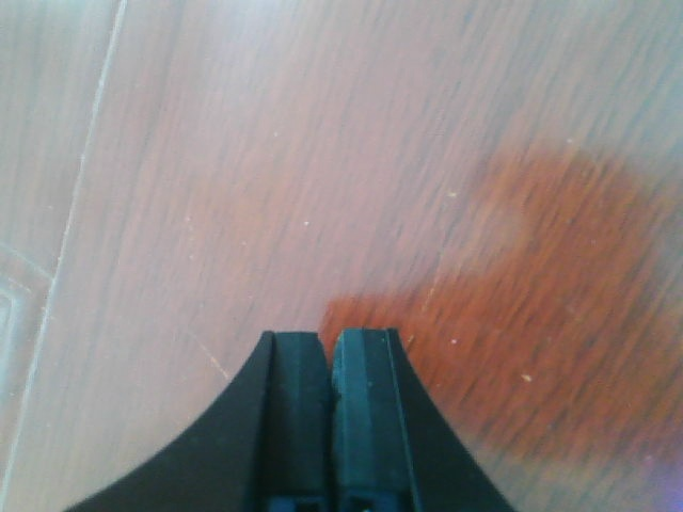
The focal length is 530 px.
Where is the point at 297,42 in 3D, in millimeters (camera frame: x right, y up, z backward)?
(-8, 48, -133)

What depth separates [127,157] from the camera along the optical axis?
0.536 feet

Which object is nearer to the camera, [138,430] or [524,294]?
[524,294]

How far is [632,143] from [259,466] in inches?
3.53

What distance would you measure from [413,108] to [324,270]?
0.045m

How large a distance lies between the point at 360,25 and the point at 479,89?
32 millimetres

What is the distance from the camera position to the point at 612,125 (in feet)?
0.347

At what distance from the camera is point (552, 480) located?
11.4 cm

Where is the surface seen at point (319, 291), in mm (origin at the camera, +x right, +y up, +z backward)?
(-2, -15, -136)

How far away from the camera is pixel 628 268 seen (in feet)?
0.339

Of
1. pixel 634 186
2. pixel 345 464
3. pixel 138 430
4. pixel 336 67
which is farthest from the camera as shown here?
pixel 138 430

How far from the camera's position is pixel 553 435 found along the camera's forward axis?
114mm

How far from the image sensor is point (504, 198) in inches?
4.46

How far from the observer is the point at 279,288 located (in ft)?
0.465

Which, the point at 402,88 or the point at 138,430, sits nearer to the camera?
the point at 402,88

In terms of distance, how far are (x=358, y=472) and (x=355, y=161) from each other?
7.6cm

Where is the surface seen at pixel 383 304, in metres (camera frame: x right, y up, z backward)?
(0.013, -0.017, -0.127)

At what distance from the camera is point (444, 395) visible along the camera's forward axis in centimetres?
12.4

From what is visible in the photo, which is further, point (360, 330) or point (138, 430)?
point (138, 430)

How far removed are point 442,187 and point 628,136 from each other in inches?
1.46

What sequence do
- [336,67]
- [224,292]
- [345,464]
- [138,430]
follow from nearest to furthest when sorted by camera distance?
[345,464], [336,67], [224,292], [138,430]

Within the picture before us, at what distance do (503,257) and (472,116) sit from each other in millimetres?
32

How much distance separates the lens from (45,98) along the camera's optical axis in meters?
0.173
